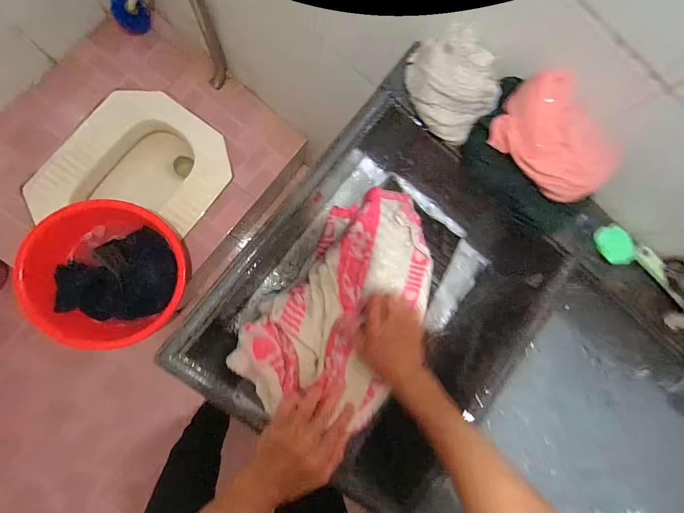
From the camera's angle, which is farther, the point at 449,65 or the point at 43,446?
the point at 43,446

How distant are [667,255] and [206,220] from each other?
3.334ft

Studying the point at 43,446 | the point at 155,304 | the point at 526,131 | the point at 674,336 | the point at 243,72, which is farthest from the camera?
the point at 43,446

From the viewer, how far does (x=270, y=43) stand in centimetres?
91.6

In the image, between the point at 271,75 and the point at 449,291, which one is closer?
the point at 449,291

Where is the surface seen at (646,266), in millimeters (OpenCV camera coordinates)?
(479, 16, 483)

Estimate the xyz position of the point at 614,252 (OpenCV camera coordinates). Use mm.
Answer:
(406, -6, 458)

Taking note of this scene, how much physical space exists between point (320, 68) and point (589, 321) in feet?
3.039

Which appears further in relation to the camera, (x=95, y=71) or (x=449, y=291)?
(x=95, y=71)

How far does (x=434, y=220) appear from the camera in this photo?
0.578 meters

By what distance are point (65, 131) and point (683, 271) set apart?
1478mm

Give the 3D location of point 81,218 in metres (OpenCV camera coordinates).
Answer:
(-0.668, -0.097, 0.788)

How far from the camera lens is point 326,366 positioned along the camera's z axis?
0.411 meters

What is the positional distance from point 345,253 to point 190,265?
0.597m

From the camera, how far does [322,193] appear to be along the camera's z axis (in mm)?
588

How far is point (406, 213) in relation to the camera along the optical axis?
1.792 ft

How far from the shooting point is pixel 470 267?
62.3cm

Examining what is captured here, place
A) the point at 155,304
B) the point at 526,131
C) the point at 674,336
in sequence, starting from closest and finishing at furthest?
the point at 526,131
the point at 674,336
the point at 155,304

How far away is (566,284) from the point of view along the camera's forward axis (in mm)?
475

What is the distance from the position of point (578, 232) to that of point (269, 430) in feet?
1.688

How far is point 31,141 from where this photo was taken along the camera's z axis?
910 mm

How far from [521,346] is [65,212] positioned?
1.019 meters

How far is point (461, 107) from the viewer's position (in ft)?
1.302
